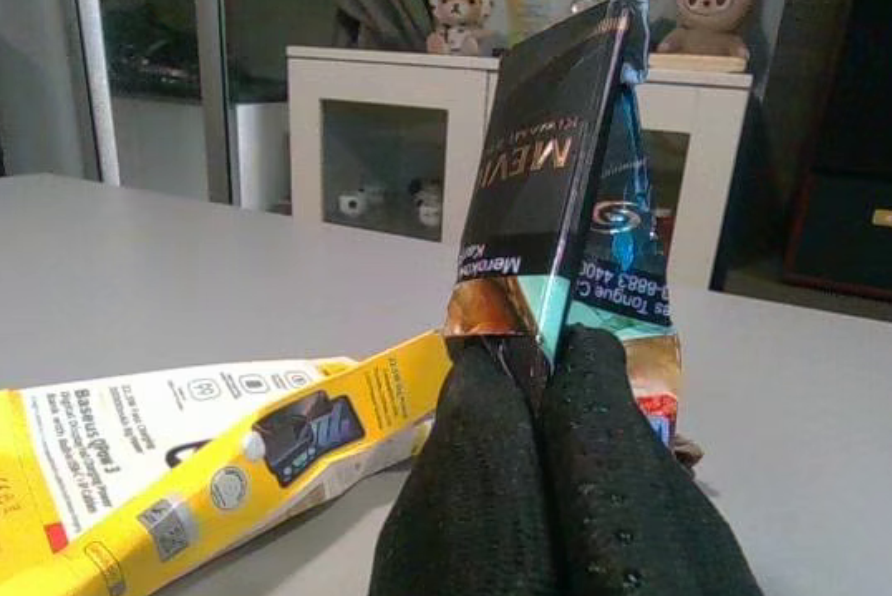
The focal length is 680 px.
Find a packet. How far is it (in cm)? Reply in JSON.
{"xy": [307, 445], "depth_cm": 25.8}
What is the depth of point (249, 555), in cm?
25.5
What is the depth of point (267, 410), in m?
0.248
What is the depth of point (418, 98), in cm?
109.2
